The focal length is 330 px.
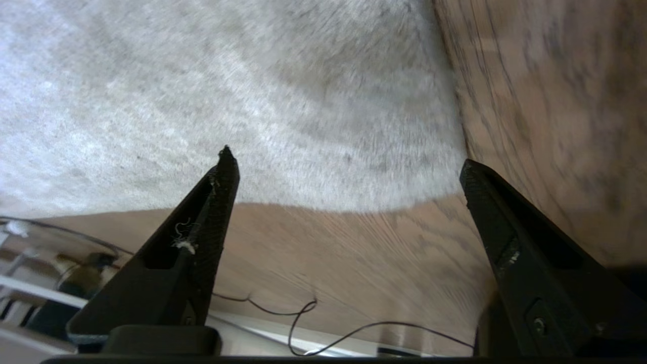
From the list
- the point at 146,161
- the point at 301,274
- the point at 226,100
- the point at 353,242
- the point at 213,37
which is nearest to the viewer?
the point at 213,37

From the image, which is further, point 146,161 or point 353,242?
point 353,242

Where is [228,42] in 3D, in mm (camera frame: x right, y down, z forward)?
(-56, -86, 191)

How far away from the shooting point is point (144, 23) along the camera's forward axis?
0.193m

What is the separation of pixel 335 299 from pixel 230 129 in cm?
56.7

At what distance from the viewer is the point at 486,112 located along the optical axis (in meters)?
0.213

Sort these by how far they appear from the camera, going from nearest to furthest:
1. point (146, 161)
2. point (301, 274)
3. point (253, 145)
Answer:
point (253, 145) < point (146, 161) < point (301, 274)

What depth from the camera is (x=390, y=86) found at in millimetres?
194

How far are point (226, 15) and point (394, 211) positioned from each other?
0.224 metres

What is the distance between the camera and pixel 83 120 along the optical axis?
30.7cm

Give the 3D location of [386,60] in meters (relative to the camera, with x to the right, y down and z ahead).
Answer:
(0.036, -0.071, 0.181)

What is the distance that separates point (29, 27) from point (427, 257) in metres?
0.429

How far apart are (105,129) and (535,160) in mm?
378

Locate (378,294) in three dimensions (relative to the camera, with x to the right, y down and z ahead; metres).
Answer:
(0.106, 0.202, 0.619)

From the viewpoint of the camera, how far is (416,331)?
31.81 inches

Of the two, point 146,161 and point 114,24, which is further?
point 146,161

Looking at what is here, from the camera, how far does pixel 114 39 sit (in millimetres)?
210

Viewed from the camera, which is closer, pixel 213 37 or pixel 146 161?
pixel 213 37

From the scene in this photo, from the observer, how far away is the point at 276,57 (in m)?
0.192

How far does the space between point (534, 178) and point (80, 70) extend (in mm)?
363

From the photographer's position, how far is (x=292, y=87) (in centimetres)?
20.8

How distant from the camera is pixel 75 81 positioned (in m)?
0.259

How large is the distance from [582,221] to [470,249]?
108 mm
